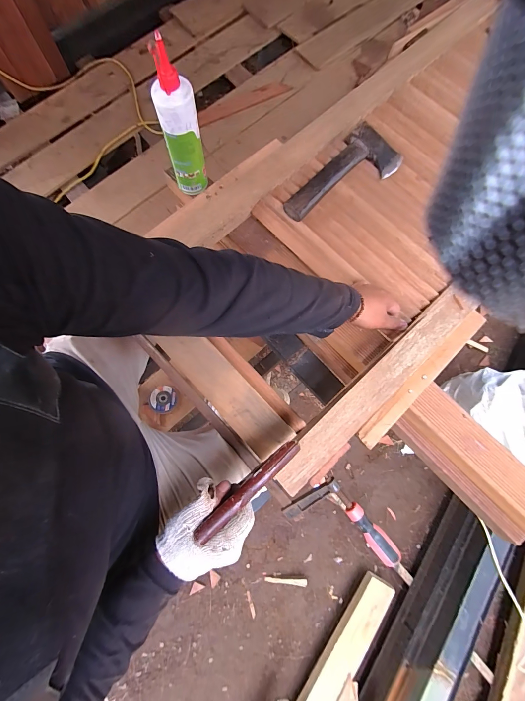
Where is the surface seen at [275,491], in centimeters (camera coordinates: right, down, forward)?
(2.1, 24.9, 50.4)

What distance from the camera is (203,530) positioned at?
32.0 centimetres

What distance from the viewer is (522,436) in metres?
1.17

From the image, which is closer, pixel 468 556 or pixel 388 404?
pixel 388 404

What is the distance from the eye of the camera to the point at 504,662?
123.4cm

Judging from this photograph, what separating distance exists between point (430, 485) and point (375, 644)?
0.77 meters

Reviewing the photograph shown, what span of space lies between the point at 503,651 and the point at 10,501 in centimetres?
202.5

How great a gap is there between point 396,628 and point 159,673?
111.2cm

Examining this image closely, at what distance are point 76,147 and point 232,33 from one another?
890 mm

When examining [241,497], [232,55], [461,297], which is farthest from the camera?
[232,55]

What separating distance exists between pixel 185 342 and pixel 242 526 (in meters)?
0.30

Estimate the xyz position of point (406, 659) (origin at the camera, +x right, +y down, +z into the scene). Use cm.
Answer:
(58.4, 127.2, 117.5)

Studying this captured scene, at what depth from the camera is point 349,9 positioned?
144.1 cm

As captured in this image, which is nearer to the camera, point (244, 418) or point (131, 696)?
point (244, 418)

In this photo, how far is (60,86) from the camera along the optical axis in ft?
4.12

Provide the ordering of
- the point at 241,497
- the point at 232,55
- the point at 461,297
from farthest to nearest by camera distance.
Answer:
the point at 232,55 > the point at 461,297 > the point at 241,497

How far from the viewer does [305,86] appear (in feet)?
4.36

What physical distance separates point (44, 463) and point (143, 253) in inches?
6.93

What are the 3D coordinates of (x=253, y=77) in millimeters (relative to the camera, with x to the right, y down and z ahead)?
(-45, -1184, 1331)

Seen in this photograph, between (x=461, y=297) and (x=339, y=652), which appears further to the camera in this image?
(x=339, y=652)

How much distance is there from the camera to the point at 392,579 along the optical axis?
1415 mm

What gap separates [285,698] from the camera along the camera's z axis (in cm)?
119.7

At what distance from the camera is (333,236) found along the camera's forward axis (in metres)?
0.59
